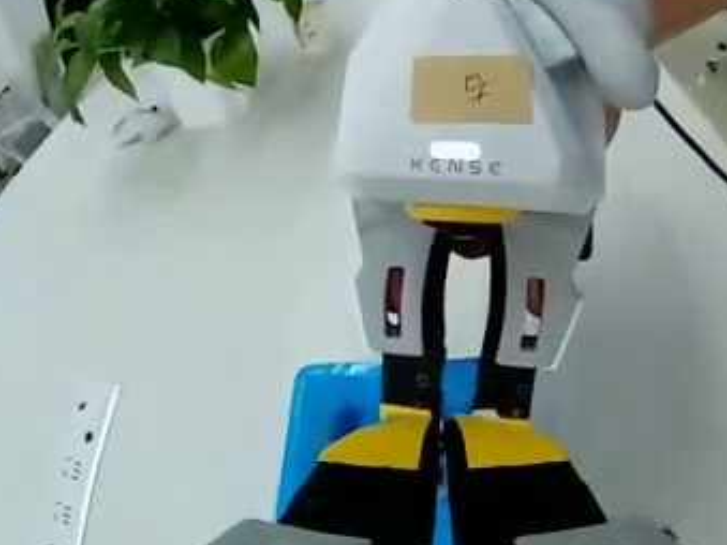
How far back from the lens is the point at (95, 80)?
102.4 cm or so.
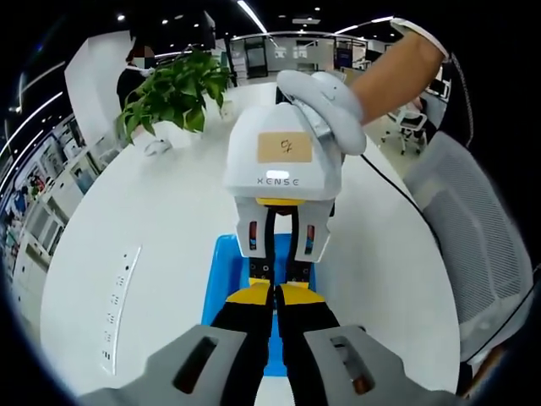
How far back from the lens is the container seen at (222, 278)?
21.3 cm or so.
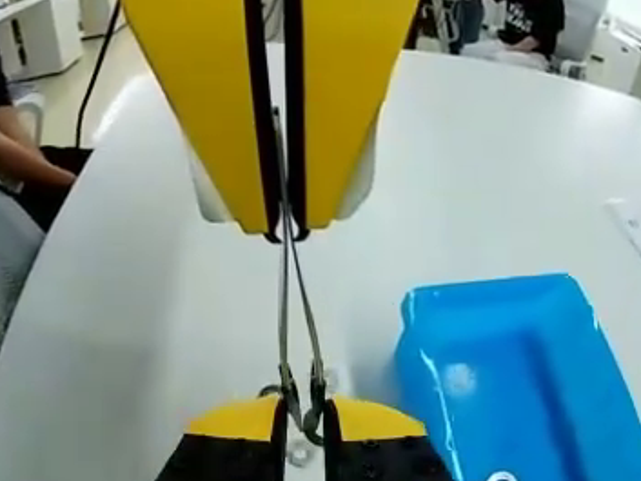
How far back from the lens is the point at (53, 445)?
15.7 cm or so.
